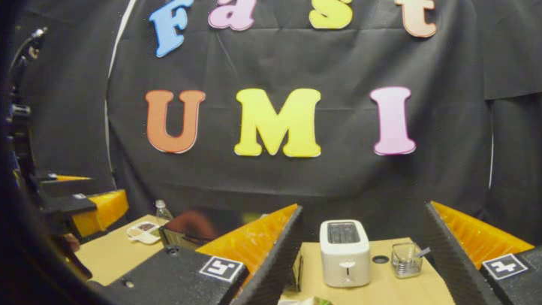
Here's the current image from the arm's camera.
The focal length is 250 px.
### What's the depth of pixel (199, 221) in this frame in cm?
67.3

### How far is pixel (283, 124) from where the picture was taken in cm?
93.8

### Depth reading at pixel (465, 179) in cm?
76.0

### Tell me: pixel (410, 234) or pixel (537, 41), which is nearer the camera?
pixel (537, 41)

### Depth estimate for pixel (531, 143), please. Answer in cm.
45.4

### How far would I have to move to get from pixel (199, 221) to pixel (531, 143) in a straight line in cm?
113.8

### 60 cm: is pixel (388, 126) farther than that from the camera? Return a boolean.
True

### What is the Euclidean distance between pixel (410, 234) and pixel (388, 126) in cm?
54.5

